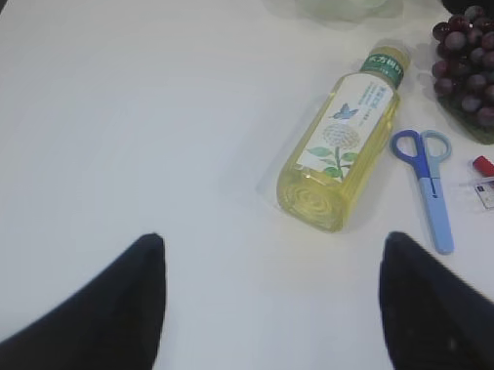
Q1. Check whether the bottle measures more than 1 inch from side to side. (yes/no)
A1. yes

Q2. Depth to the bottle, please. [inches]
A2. 15 inches

